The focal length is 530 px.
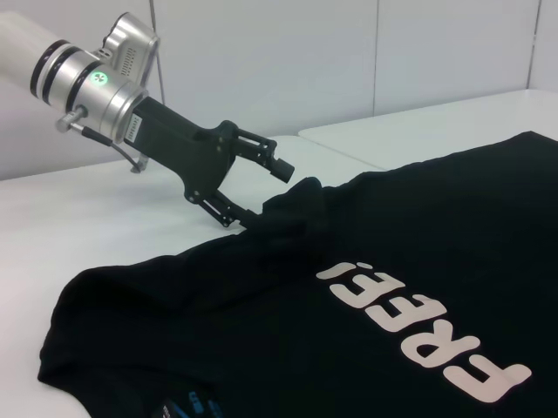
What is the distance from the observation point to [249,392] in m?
0.308

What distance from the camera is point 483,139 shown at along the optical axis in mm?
799

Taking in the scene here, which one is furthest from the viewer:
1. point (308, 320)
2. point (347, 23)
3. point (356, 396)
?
point (347, 23)

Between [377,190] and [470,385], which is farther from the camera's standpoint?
[377,190]

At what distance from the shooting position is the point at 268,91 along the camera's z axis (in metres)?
0.857

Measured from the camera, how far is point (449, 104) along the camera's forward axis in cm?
102.8

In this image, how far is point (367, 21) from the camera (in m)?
0.897

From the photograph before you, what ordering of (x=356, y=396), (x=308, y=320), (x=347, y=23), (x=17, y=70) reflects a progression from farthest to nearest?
1. (x=347, y=23)
2. (x=17, y=70)
3. (x=308, y=320)
4. (x=356, y=396)

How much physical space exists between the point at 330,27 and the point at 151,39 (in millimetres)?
413

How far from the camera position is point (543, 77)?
1.093 metres

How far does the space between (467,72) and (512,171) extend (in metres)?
0.461

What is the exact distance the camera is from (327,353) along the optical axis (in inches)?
13.43

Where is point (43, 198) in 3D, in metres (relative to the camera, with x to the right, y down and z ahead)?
(-0.289, -0.014, 0.638)

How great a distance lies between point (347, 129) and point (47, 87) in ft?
1.719

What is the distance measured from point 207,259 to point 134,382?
147 mm

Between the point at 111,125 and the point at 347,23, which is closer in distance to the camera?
the point at 111,125

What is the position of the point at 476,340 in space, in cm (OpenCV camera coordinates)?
(12.5, 8.5, 34.7)

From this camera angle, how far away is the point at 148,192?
647 mm

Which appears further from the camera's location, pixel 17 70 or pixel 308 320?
pixel 17 70

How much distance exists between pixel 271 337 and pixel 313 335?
28 mm

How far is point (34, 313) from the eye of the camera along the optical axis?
1.335ft

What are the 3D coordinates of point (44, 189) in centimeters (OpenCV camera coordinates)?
(-30.0, -2.6, 66.8)

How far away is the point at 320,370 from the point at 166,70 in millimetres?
571
